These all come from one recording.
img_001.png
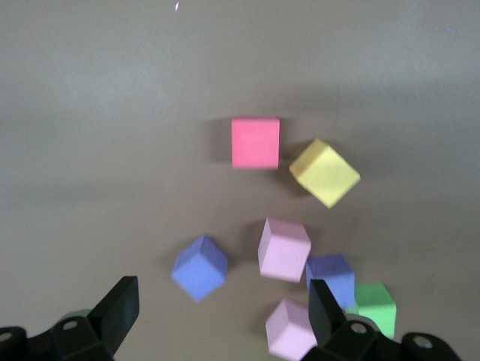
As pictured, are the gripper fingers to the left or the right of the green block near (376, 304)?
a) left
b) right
a
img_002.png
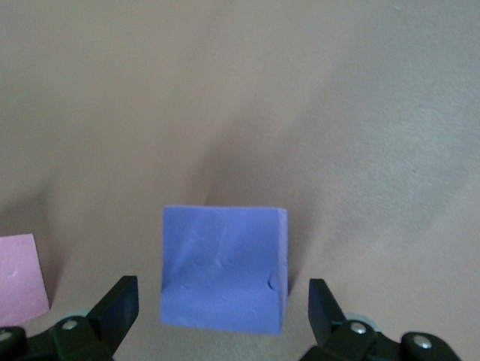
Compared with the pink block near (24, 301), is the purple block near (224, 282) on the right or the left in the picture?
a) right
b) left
a
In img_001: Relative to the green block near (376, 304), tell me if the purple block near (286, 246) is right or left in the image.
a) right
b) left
b
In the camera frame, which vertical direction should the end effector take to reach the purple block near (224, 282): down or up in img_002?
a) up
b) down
a
